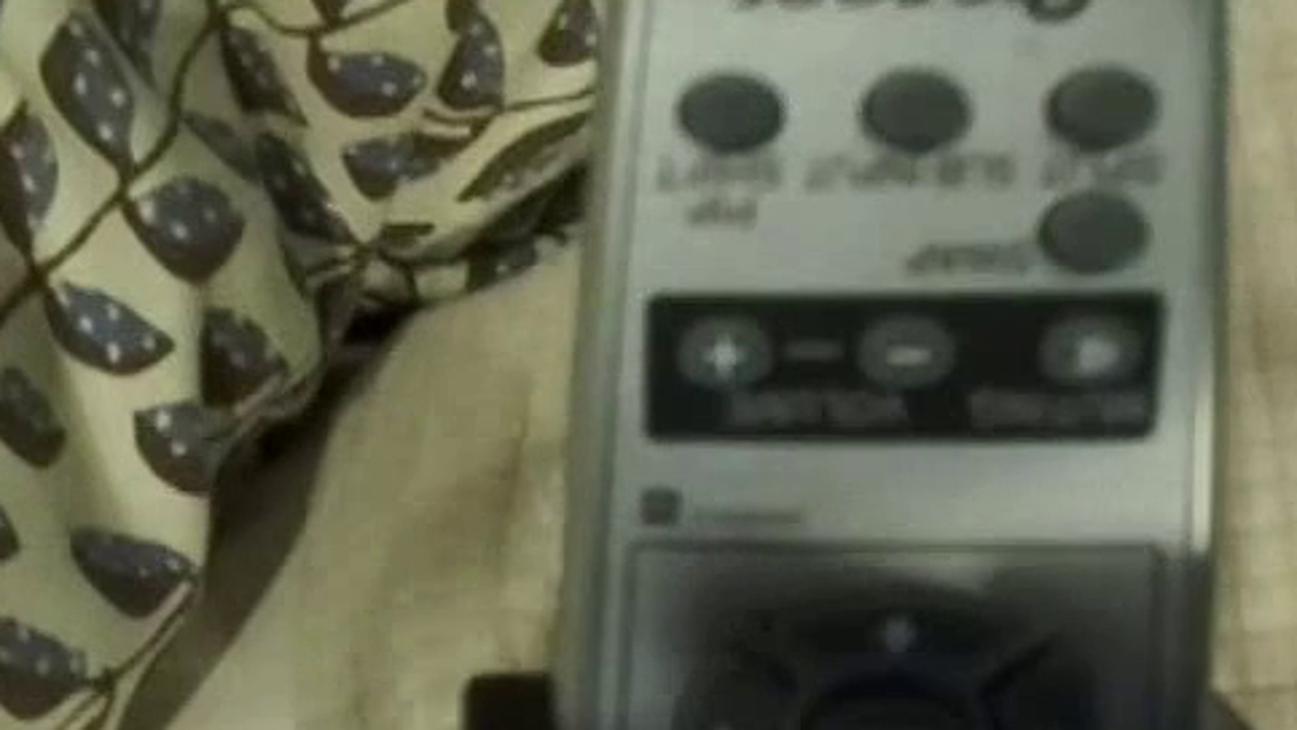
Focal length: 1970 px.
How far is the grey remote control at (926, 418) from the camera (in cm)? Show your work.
Physical span ≈ 4.5 cm
Edges: (575, 401), (1211, 432)
Span in pixels = sqrt((1211 - 575)^2 + (432 - 401)^2) = 637 px
Distance = focal length * physical span / span in pixels = 1970 * 4.5 / 637 = 13.9 cm
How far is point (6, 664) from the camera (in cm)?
23.7
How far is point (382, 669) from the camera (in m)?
0.255
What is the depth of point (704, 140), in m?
0.139
